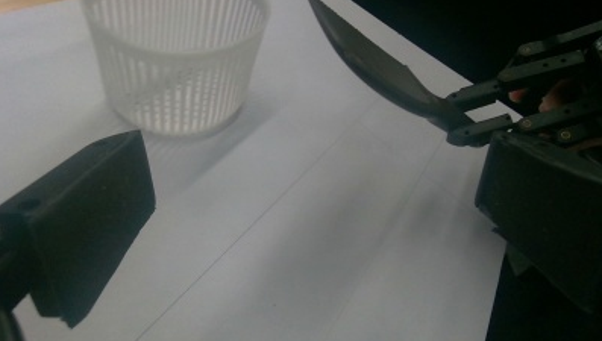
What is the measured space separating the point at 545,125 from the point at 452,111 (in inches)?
2.26

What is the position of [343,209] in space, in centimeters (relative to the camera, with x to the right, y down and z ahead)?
(3.8, 3.5, 29.3)

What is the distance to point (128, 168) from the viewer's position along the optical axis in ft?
0.248

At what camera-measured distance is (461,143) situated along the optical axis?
23.6 cm

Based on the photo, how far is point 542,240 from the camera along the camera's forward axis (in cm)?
7.1

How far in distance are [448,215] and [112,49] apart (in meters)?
0.321

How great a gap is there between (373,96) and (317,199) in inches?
7.21

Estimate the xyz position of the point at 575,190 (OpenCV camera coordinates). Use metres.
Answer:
(0.052, 0.004, 0.063)

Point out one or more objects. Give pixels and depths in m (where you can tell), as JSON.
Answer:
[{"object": "basket", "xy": [175, 68], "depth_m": 0.211}, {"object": "comb", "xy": [367, 55]}]

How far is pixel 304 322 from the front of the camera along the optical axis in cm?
22.6

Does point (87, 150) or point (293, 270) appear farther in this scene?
point (293, 270)

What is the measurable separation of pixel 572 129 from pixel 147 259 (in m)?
0.287

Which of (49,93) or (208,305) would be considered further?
(49,93)

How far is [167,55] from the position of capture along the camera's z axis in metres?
0.200

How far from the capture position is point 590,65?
21.9 cm

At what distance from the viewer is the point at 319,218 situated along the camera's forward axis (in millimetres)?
279

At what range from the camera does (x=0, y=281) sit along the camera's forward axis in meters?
0.049

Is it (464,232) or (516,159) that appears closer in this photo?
(516,159)
